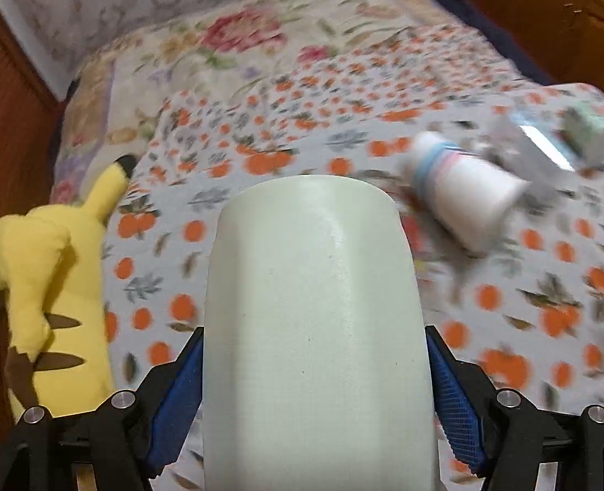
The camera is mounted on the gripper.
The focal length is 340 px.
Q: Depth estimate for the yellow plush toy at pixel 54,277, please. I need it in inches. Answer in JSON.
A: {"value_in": 15.3}
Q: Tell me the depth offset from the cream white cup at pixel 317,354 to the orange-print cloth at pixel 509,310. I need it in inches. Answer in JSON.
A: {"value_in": 5.5}
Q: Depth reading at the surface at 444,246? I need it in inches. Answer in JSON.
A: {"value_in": 9.9}
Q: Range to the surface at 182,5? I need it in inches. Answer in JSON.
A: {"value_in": 58.1}
